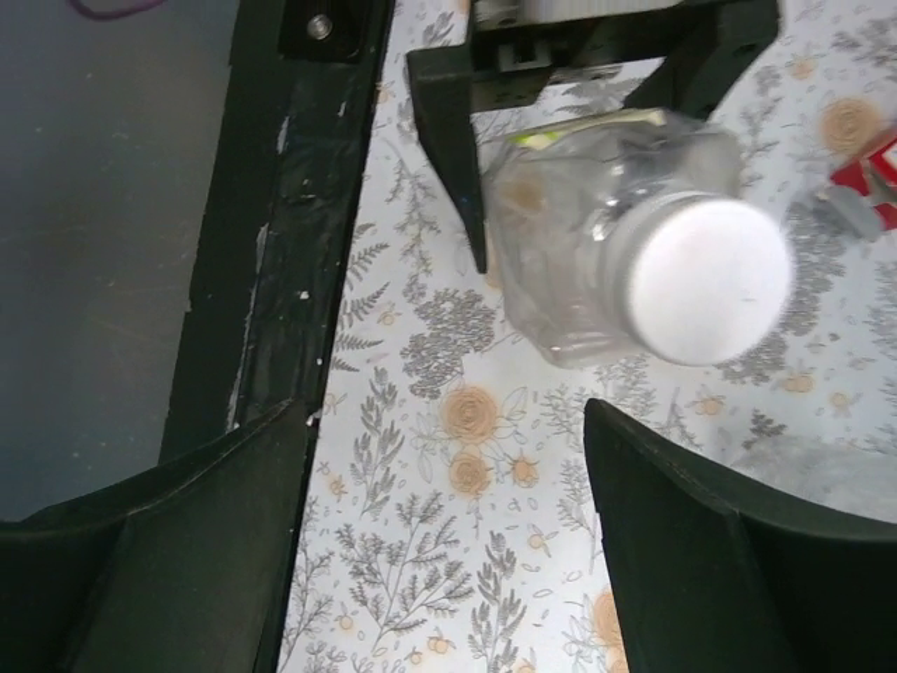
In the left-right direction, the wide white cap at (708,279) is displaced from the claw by 6 centimeters right.
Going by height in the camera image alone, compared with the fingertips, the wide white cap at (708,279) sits higher.
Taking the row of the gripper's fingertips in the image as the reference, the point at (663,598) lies below it.
